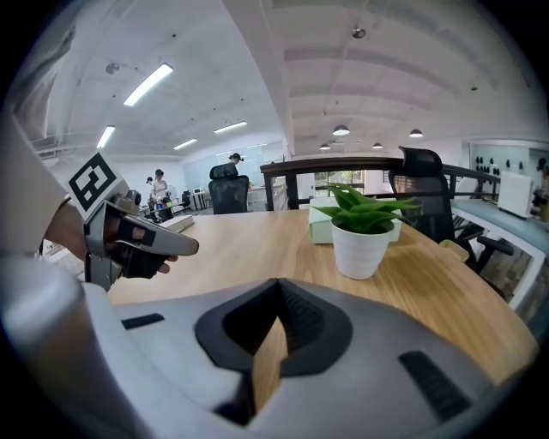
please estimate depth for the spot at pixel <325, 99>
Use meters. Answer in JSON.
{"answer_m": 3.22}
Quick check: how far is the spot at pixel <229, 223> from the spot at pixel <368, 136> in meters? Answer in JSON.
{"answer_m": 7.48}
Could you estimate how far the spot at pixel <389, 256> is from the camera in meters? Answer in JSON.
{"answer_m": 0.23}
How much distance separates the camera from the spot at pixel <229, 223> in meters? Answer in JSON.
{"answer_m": 0.58}
